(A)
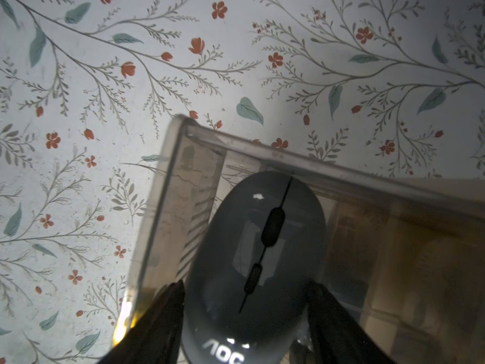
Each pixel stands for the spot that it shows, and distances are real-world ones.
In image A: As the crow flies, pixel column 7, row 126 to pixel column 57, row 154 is 6.1 centimeters.
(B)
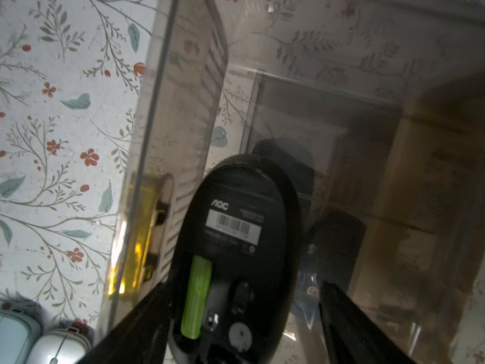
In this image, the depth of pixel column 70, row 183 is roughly 20.6 centimeters.
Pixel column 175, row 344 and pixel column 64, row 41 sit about 25.1 centimeters from each other.
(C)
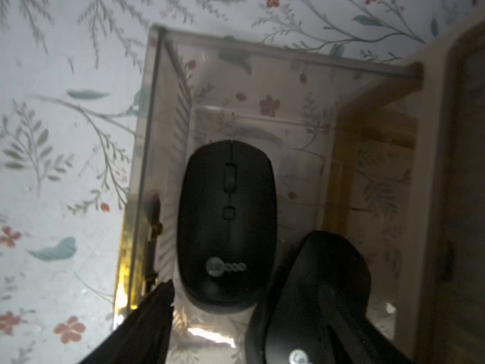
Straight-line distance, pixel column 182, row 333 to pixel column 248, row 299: 6.8 centimeters.
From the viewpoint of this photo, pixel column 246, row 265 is 11.5 centimeters away.
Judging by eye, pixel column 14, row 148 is 13.5 centimeters from the camera.
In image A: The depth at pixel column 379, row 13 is 19.4 centimeters.
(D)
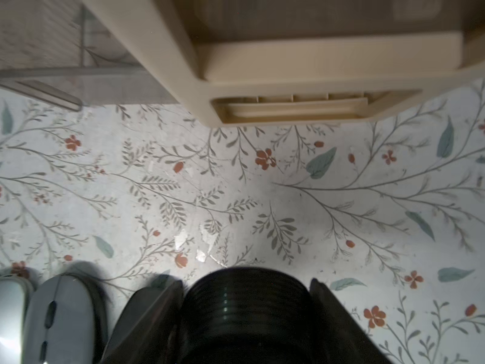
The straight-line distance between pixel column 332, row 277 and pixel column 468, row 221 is 12.9 centimeters.
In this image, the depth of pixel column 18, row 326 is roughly 18.1 centimeters.
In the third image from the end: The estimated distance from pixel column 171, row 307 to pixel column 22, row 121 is 23.3 centimeters.
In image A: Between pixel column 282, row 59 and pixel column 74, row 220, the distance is 26.4 centimeters.
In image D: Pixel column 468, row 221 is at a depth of 17.4 centimeters.
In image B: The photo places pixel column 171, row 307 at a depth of 9.3 centimeters.
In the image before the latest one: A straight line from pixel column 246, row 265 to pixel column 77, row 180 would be 12.4 centimeters long.
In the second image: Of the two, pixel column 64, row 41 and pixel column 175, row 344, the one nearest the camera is pixel column 175, row 344.
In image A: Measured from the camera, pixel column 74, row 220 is 21.8 centimeters away.
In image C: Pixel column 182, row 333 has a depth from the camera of 14.8 centimeters.
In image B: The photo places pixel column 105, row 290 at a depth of 21.7 centimeters.
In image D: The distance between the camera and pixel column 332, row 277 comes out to 18.2 centimeters.
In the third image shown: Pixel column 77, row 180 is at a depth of 14.0 centimeters.
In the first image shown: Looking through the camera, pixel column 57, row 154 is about 21.7 centimeters away.
